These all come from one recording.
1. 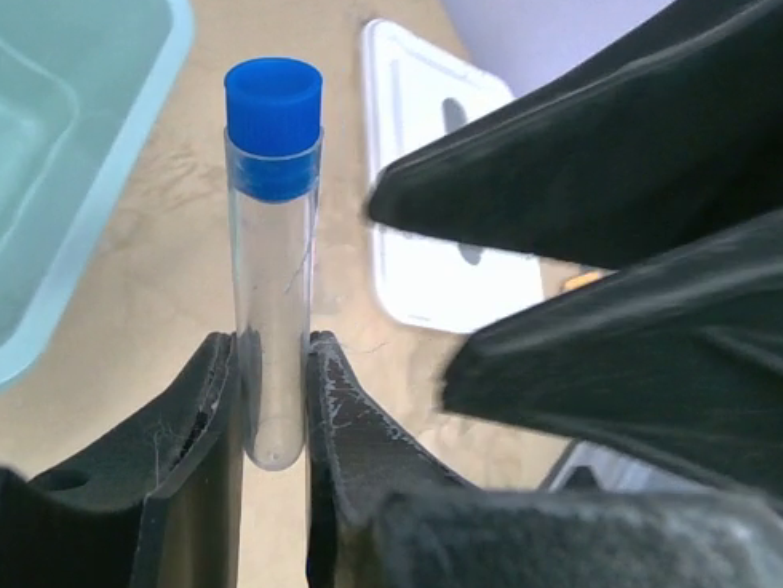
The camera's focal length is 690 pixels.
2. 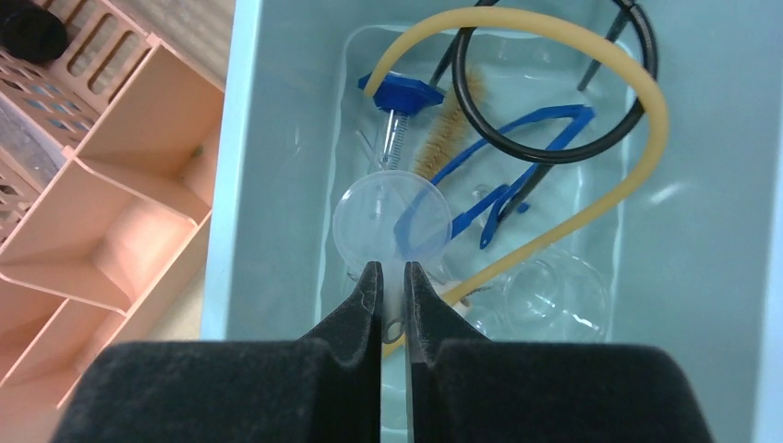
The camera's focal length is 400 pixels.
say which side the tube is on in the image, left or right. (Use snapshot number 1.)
left
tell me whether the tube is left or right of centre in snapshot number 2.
right
